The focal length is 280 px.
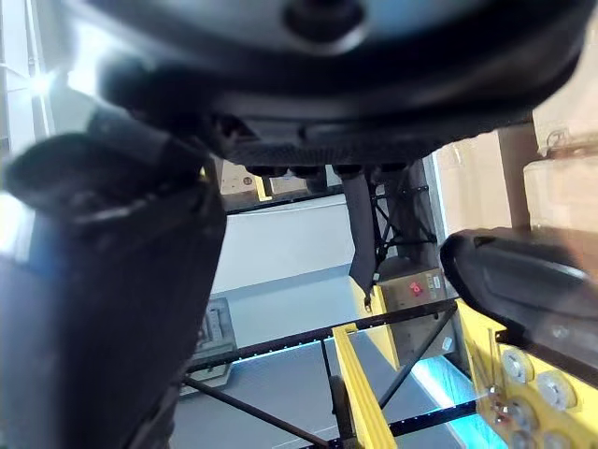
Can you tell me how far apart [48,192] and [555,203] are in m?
0.388

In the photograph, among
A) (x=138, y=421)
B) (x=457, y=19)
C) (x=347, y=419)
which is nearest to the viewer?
(x=457, y=19)

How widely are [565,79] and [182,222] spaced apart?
0.272 feet

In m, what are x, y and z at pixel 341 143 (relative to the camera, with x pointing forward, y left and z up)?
(0.063, -0.008, 0.020)

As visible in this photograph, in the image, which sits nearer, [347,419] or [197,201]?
[197,201]

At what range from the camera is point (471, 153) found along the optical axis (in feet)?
1.283

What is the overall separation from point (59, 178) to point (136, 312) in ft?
0.089

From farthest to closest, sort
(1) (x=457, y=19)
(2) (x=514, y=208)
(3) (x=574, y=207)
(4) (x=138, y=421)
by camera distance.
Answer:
(2) (x=514, y=208), (3) (x=574, y=207), (4) (x=138, y=421), (1) (x=457, y=19)

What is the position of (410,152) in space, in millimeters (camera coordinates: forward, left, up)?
(68, -26, 20)

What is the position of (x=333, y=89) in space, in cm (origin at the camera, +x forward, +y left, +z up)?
(4.9, -0.5, 2.6)

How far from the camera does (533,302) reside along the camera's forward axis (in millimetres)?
332

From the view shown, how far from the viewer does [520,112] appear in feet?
0.191

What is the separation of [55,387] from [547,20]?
0.100 metres

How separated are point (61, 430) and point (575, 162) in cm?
38.5

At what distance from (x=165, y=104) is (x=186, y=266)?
3.3cm

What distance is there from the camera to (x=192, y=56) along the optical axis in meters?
0.044

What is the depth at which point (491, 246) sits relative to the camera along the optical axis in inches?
14.90

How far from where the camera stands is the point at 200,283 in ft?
0.222

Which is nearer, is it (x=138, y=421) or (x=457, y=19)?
(x=457, y=19)

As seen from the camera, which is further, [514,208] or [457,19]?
[514,208]

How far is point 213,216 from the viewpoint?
0.067m

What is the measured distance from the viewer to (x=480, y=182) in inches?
15.46

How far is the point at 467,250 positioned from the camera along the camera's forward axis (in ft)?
1.405
